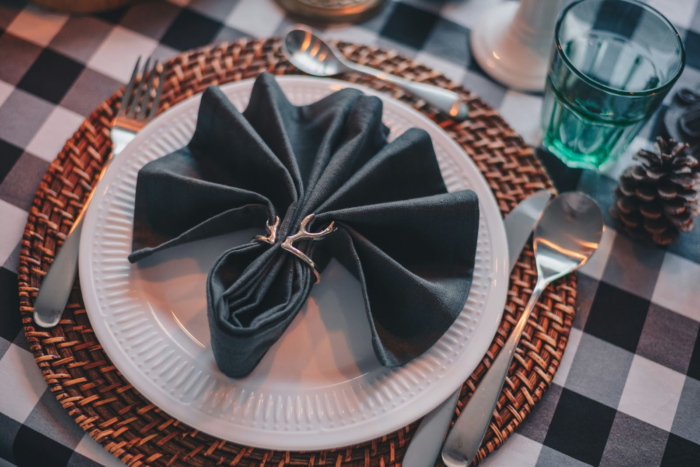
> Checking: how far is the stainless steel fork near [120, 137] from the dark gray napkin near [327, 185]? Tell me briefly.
Just about 16.9 cm.
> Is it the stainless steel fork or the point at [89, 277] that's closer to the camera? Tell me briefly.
The point at [89, 277] is the nearer one.
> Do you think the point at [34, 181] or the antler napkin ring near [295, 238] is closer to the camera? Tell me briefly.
It's the antler napkin ring near [295, 238].
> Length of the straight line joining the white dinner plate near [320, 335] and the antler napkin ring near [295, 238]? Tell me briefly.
Straight line: 6.4 cm.
